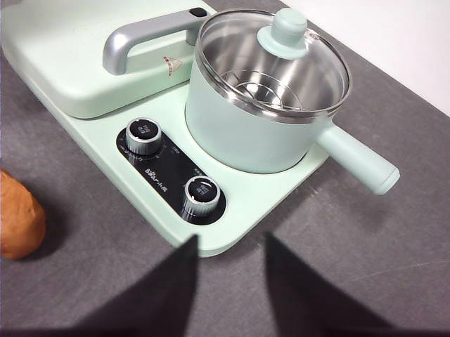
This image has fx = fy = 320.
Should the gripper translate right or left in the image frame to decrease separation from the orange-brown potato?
left
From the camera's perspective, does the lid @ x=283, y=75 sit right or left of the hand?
right
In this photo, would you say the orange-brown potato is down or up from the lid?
down
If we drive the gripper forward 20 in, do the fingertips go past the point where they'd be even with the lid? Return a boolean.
true
